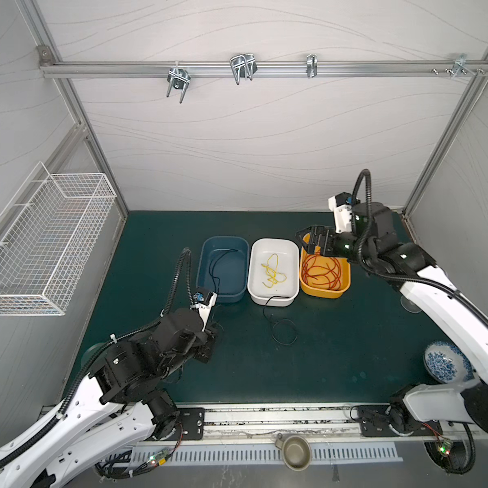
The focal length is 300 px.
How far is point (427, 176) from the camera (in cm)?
111.2
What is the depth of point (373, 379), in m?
0.82
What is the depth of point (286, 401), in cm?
78.3
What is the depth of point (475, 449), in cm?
70.6
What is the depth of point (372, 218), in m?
0.54
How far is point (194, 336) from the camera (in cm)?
51.7
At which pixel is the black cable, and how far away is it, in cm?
(232, 249), 110.0 cm
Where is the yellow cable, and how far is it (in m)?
(271, 268), 1.023 m
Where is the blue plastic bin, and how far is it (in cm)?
(232, 253), 109.8 cm
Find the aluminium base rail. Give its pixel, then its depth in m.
(339, 423), 0.761 m
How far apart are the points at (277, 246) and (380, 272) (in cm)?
54.7
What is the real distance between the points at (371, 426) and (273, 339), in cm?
32.4
